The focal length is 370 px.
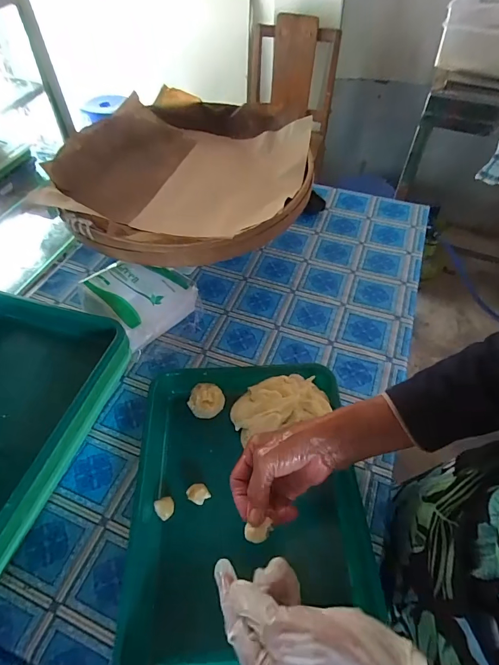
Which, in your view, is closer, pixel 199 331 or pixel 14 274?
pixel 199 331

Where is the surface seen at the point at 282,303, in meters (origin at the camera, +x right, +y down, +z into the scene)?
(0.063, -0.055, 0.703)

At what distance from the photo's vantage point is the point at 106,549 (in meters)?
0.459

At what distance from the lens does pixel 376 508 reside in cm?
48.3

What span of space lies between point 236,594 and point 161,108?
938mm

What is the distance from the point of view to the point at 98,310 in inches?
25.08

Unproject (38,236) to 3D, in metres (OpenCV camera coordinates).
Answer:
(-0.778, -0.356, 1.384)

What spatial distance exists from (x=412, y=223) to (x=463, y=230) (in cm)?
110.2

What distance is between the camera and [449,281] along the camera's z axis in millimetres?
1657

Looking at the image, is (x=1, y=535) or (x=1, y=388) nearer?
(x=1, y=535)

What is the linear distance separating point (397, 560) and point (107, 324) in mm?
511

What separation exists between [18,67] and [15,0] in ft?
0.635

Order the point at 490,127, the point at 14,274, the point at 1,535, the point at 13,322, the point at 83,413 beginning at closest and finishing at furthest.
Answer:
the point at 1,535 < the point at 83,413 < the point at 13,322 < the point at 490,127 < the point at 14,274

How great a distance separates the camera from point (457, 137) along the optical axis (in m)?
1.487

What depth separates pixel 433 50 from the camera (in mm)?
1984

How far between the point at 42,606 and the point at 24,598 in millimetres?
23

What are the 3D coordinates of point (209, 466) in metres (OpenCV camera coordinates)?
(-0.056, 0.186, 0.520)

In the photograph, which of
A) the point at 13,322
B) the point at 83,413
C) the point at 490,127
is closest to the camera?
the point at 83,413

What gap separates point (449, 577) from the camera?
338mm

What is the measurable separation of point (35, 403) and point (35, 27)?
1.075 metres

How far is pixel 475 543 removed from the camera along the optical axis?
0.327 metres

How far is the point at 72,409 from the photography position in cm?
47.9

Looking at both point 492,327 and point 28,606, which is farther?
point 492,327
